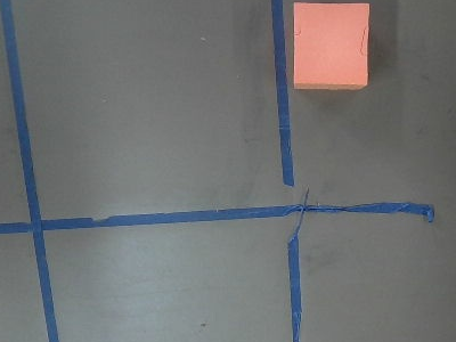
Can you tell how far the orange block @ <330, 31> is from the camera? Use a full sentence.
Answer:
The estimated depth of the orange block @ <330, 31> from the camera is 41.7 centimetres.
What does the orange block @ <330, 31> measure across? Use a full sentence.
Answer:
The real-world width of the orange block @ <330, 31> is close to 5.7 centimetres.
